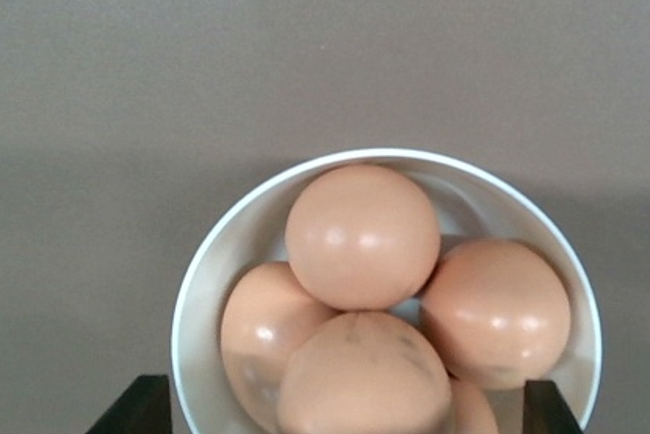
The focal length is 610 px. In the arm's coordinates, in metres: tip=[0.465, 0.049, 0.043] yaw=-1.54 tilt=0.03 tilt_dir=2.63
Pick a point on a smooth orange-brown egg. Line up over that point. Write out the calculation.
Smooth orange-brown egg: at (365, 415)
Where the gripper would land: (352, 392)
Error right in the picture ≈ 0.005 m
Error up in the picture ≈ 0.011 m (measured parallel to the ground, though from here the point appears below the landing spot)
Picture right, in the arm's axes = (cos(yaw), sin(yaw)) = (cos(-1.54), sin(-1.54)) = (0.031, -1.000)
Picture up, in the arm's axes = (-sin(yaw), cos(yaw)) = (1.000, 0.031)
Move = error right × picture right + error up × picture up = 0.005 × (0.031, -1.000) + 0.011 × (1.000, 0.031) = (0.011, -0.005) m
Goal = tip + move = (0.465, 0.049) + (0.011, -0.005) = (0.476, 0.044) m
Length of the move = √(0.011² + (-0.005)²) = 0.012 m
Lined up to begin with (within 0.02 m)? 0.012 < 0.02, so yes
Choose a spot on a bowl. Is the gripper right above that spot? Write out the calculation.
Bowl: at (476, 204)
Where the gripper would land: (352, 392)
Error right in the picture ≈ 0.038 m
Error up in the picture ≈ 0.044 m
Picture right, in the arm's axes = (cos(yaw), sin(yaw)) = (cos(-1.54), sin(-1.54)) = (0.031, -1.000)
Picture up, in the arm's axes = (-sin(yaw), cos(yaw)) = (1.000, 0.031)
Move = error right × picture right + error up × picture up = 0.038 × (0.031, -1.000) + 0.044 × (1.000, 0.031) = (0.045, -0.037) m
Goal = tip + move = (0.465, 0.049) + (0.045, -0.037) = (0.510, 0.012) m
Length of the move = √(0.045² + (-0.037)²) = 0.058 m
Lined up (within 0.02 m)? 0.058 ≥ 0.02, so no
